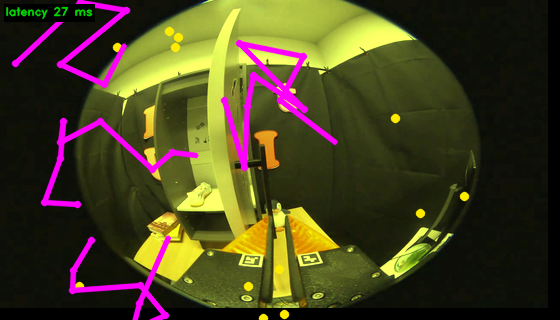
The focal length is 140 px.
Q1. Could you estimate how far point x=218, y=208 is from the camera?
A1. Roughly 0.171 m.

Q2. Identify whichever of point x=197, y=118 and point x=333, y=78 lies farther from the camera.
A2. Point x=333, y=78, by depth.

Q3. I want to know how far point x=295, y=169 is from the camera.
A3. About 0.420 m.

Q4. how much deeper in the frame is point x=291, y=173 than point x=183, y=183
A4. Just about 0.219 m.

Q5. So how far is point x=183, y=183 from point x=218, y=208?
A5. The distance is about 0.090 m.

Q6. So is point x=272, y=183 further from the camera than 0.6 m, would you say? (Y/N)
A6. N

